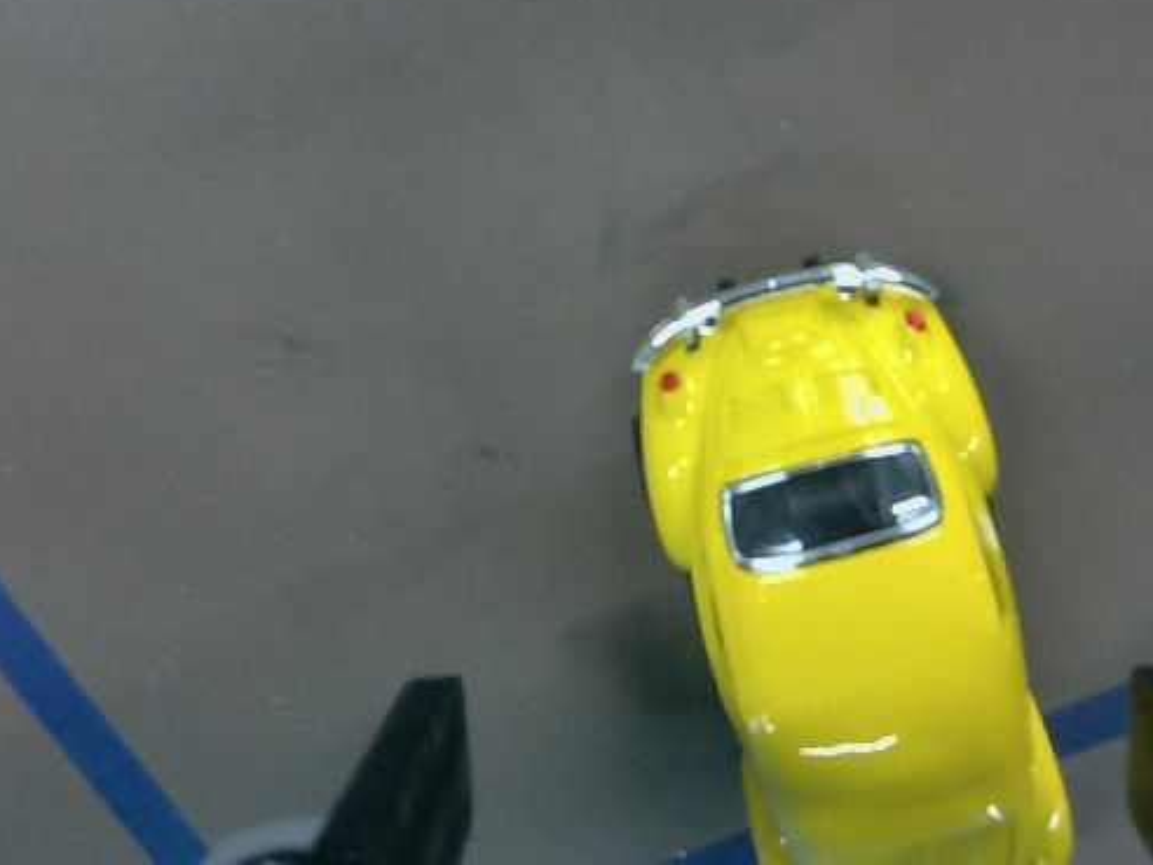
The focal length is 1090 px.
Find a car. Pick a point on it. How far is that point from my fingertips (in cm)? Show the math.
Where the fingertips would meet: pixel (790, 695), depth ≈ 16.0 cm
Car: pixel (816, 453), depth ≈ 12.9 cm
Forward = object depth − fingertip depth = 12.9 − 16.0 = -3.1 cm
Right of the fingertips ≈ 0.1 cm
Down from the fingertips ≈ -4.0 cm
Straight-line distance = √(forward² + right² + down²) = √((-3.1)² + 0.1² + (-4.0)²) = 5.1 cm
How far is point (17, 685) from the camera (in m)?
0.174
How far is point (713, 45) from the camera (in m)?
0.145
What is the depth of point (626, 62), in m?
0.145
